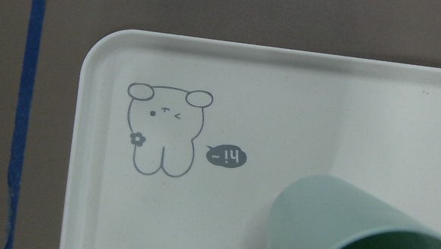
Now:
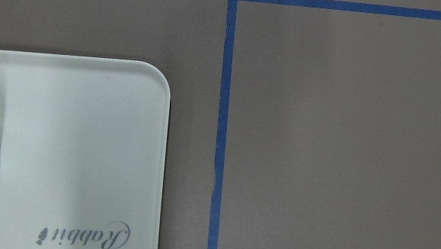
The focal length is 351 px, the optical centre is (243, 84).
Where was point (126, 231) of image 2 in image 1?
out of view
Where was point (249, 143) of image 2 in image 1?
out of view
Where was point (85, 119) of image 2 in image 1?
[394, 149]
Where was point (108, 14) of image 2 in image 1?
[425, 5]
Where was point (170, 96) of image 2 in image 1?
out of view
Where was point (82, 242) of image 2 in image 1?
out of view
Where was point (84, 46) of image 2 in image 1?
[393, 49]
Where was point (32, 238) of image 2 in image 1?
out of view
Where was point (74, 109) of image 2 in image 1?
[380, 135]
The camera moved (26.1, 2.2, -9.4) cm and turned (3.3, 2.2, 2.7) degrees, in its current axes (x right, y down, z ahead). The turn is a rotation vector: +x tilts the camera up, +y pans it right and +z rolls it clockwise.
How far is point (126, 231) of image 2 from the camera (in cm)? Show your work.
Same point in image 1: out of view, so can't triangulate
Estimated depth ~ 34.7 cm
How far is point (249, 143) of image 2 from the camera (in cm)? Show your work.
Same point in image 1: out of view, so can't triangulate
Estimated depth ~ 36.5 cm
